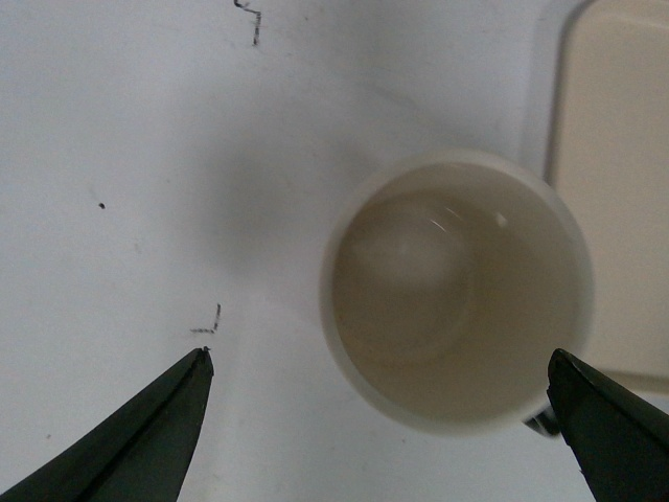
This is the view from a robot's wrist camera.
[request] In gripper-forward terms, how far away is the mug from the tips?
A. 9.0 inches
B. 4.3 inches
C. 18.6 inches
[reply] B
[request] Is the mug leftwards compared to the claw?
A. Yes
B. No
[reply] B
